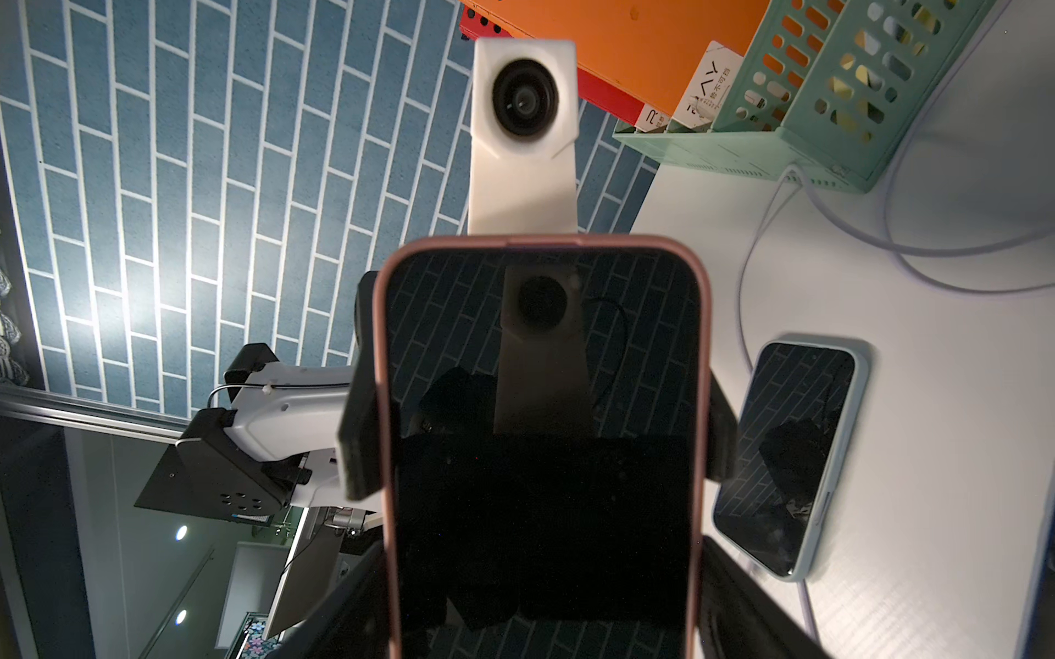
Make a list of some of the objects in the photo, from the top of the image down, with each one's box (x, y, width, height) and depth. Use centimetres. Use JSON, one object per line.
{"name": "green plastic basket", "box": [614, 0, 381, 192], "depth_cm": 23.5}
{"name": "white paper card", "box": [672, 41, 71, 88], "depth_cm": 32.8}
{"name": "white paper card", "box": [635, 103, 35, 29], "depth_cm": 40.6}

